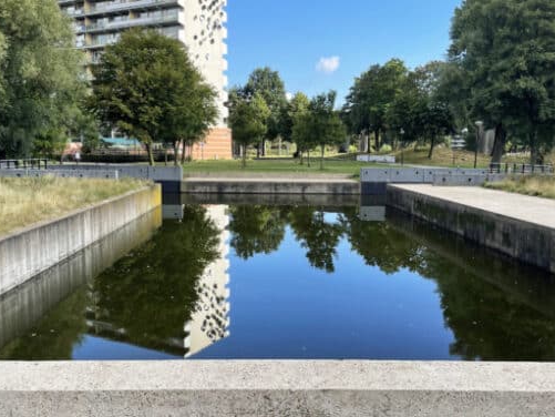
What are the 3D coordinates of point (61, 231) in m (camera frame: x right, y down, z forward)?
(-5.07, 0.53, 11.76)

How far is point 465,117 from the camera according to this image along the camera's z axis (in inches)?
1505

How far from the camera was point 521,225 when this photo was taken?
11987 millimetres

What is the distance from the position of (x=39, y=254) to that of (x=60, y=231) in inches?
49.6

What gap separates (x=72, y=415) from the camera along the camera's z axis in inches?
115

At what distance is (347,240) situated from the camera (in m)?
15.9

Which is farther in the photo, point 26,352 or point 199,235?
point 199,235

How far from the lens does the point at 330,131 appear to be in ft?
130

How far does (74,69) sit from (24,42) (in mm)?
3292

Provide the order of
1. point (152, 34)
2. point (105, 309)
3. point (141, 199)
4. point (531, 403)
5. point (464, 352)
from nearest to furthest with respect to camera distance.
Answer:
point (531, 403) < point (464, 352) < point (105, 309) < point (141, 199) < point (152, 34)

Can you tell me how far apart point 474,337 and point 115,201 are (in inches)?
496

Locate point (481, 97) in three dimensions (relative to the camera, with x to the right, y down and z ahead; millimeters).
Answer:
(13589, -7421, 33160)

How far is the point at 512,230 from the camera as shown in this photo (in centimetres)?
1240

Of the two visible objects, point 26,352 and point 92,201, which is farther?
point 92,201

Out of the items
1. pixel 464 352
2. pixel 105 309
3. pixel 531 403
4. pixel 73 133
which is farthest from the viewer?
pixel 73 133

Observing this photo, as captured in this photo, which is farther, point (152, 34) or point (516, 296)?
point (152, 34)

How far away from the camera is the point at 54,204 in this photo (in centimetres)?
1319

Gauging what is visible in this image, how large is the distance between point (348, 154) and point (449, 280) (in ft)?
194

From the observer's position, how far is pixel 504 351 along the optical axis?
6738mm

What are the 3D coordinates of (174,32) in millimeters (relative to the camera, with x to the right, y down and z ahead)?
(-13133, -22397, 63808)

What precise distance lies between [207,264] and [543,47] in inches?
1163

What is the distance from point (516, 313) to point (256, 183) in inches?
907

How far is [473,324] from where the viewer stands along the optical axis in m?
7.92
